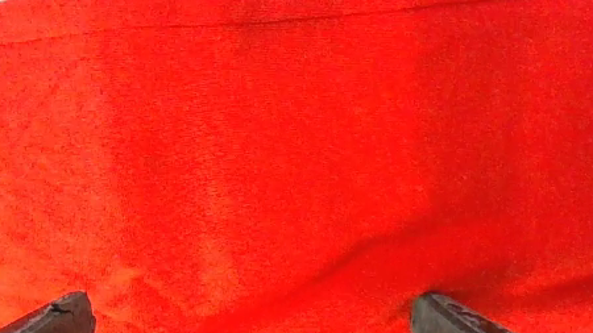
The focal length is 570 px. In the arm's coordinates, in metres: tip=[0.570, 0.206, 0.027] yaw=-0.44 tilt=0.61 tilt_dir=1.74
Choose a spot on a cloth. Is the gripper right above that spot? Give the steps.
Cloth: at (283, 173)
Spot straight below the gripper: (291, 253)
Offset right in the picture ≈ -0.003 m
Offset up in the picture ≈ 0.025 m
Picture right, in the arm's axes = (cos(yaw), sin(yaw)) = (cos(-0.44), sin(-0.44)) = (0.905, -0.426)
Picture up, in the arm's axes = (-sin(yaw), cos(yaw)) = (0.426, 0.905)
Move = offset right * picture right + offset up * picture up = -0.003 * (0.905, -0.426) + 0.025 * (0.426, 0.905) = (0.008, 0.024) m
Goal = tip + move = (0.570, 0.206) + (0.008, 0.024) = (0.578, 0.230) m
Distance to move = sqrt(0.008^2 + 0.024^2) = 0.025 m
Lined up (within 0.02 m)? 0.025 >= 0.02, so no
